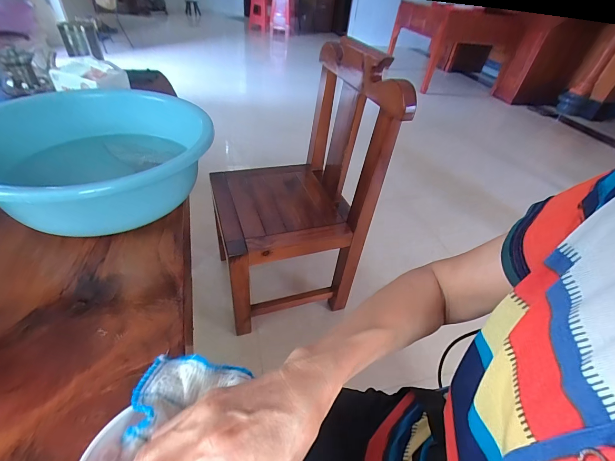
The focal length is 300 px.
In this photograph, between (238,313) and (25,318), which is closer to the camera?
(25,318)

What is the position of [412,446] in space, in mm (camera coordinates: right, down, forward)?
(112, 230, 324)

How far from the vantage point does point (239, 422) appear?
0.600 ft

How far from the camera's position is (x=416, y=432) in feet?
1.091

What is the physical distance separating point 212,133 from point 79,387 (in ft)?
1.232

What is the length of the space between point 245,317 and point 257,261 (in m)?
0.267

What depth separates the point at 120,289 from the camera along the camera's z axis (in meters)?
0.359

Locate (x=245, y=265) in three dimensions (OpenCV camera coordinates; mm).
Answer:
(-174, 98, 845)

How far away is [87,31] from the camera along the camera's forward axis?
2.564 feet

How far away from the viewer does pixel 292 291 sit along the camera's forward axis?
139.4 cm

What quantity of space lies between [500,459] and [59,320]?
423 mm

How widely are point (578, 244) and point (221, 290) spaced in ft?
3.728

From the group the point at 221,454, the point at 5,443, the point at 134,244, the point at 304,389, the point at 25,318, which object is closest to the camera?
the point at 221,454

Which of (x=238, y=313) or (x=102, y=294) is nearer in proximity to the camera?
(x=102, y=294)

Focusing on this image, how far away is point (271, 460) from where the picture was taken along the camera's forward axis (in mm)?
184

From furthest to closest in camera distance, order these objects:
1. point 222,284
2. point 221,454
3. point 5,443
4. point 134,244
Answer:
point 222,284
point 134,244
point 5,443
point 221,454

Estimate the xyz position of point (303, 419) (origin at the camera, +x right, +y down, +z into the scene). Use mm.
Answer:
(-3, 122, 196)

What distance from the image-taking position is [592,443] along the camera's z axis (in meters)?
0.163

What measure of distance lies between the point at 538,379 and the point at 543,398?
1.1cm

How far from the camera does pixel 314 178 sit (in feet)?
3.813

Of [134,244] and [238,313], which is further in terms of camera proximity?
[238,313]

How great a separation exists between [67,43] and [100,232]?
2.387 ft

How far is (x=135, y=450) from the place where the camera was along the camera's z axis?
20.6 cm
